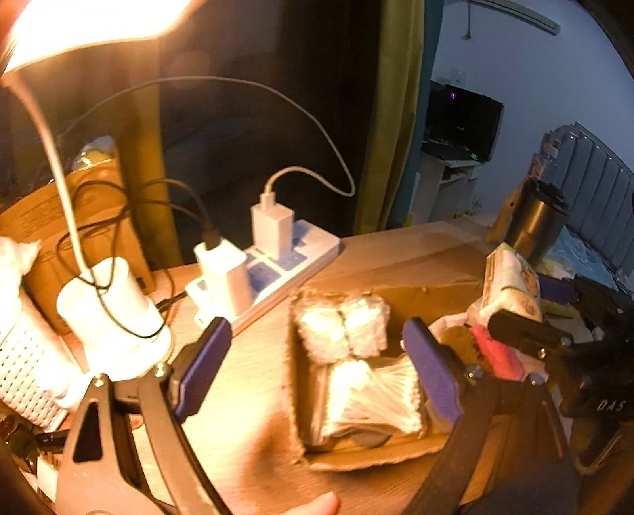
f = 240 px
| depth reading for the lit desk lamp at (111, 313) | 15.1 centimetres |
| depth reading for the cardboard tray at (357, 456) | 11.3 centimetres |
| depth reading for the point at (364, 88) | 64.4 centimetres |
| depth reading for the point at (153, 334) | 18.1 centimetres |
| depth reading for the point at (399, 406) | 14.5 centimetres |
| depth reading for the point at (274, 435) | 15.1 centimetres |
